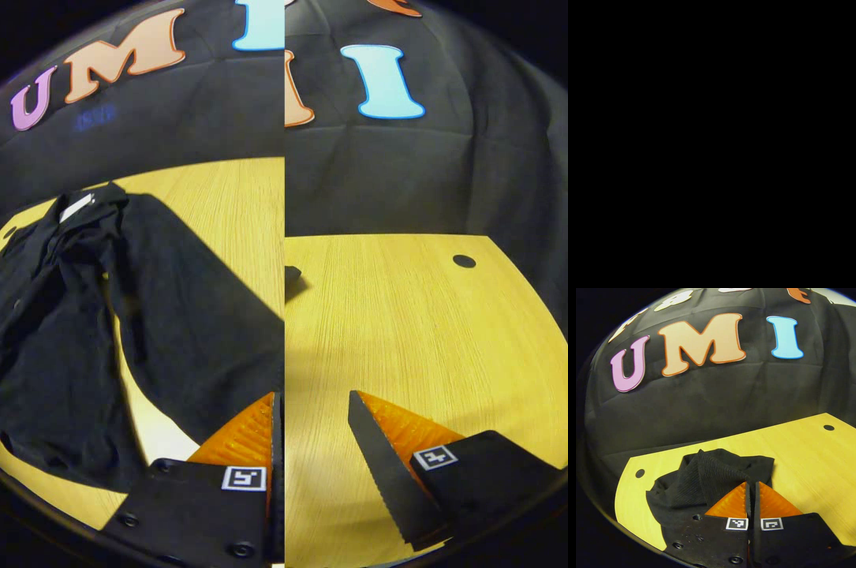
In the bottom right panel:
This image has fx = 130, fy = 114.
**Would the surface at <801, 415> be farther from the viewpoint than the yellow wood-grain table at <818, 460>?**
yes

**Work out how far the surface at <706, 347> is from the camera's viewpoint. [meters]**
0.398 meters

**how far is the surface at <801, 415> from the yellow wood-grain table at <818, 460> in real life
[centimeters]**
32.9 centimeters

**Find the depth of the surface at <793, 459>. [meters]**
0.298 meters

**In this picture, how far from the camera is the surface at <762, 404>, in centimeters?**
49.1 centimeters

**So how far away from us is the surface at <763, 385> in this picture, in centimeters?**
45.5 centimeters

